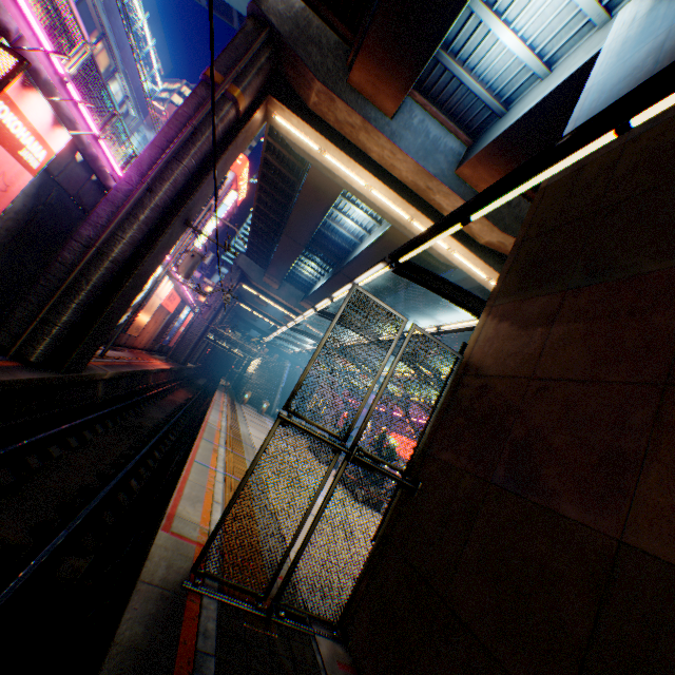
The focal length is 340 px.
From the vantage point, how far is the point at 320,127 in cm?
1377

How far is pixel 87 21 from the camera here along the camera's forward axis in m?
21.1

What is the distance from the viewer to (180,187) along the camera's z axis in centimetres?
1155

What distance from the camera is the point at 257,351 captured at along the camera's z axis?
46.5 m

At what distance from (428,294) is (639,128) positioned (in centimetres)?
2418

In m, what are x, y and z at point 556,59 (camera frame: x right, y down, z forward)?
(6.74, -8.56, 10.40)

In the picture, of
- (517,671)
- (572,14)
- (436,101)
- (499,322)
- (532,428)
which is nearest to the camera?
(517,671)

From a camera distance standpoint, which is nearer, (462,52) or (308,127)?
(462,52)

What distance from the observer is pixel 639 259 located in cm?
421

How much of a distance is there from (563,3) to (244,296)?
169 ft

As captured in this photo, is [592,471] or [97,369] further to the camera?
[97,369]

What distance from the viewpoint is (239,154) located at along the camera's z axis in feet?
45.8

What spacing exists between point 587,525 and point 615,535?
23cm

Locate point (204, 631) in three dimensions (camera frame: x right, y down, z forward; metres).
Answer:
(-1.52, 3.34, 3.84)

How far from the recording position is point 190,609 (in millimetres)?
4066

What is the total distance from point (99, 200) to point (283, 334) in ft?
222

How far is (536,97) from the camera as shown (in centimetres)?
1045

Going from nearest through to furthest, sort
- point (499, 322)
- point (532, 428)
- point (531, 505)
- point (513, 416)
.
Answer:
point (531, 505) < point (532, 428) < point (513, 416) < point (499, 322)

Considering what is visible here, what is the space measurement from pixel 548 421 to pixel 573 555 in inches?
56.5

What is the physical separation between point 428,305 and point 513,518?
2772 centimetres

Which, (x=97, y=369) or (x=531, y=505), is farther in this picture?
(x=97, y=369)

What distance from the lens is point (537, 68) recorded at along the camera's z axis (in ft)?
34.4

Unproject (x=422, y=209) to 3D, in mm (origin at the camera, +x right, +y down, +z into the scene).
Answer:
(3771, -5692, 14992)
